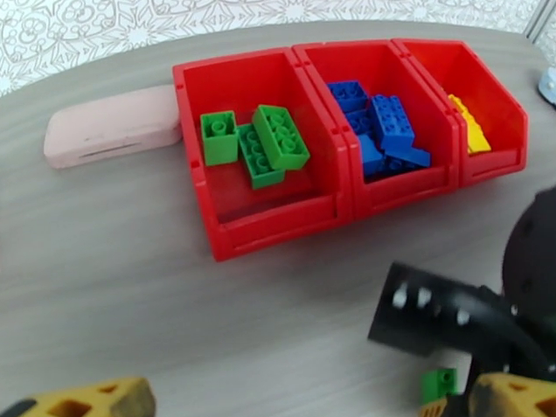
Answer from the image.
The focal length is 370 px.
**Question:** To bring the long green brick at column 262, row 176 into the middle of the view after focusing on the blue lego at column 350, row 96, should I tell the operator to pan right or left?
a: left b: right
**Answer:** a

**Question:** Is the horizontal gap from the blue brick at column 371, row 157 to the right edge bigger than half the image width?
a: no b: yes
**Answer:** a

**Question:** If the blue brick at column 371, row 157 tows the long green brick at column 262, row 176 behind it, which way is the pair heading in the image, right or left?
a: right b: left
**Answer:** a

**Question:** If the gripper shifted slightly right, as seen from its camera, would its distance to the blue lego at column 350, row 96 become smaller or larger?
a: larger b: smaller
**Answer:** b

